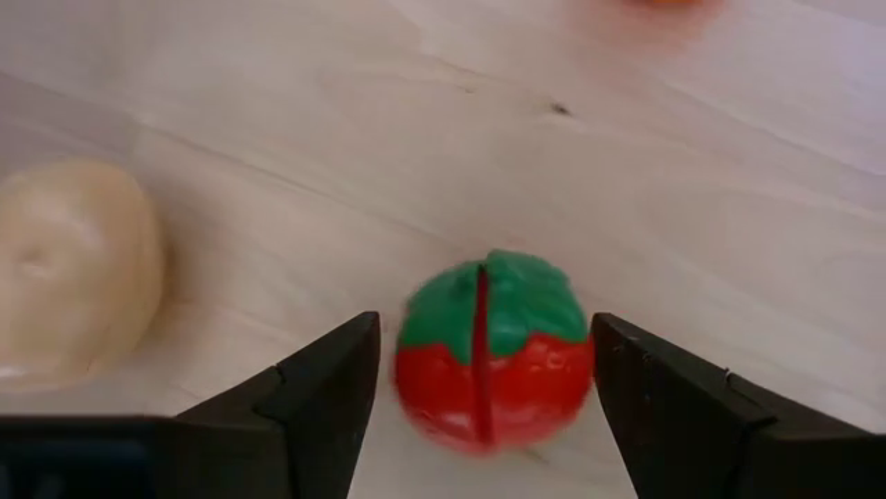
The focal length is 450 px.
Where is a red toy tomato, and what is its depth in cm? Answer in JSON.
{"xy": [493, 368], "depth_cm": 8.7}
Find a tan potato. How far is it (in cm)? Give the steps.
Location: (80, 247)
Edges: (81, 161), (81, 380)
Apparent size = 380 - 161 = 219 px
True size ~ 5.4 cm
Distance = focal length * true size / apparent size = 450 * 5.4 / 219 = 11.1 cm
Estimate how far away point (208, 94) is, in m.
0.13
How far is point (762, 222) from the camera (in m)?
0.12
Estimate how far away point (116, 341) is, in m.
0.11
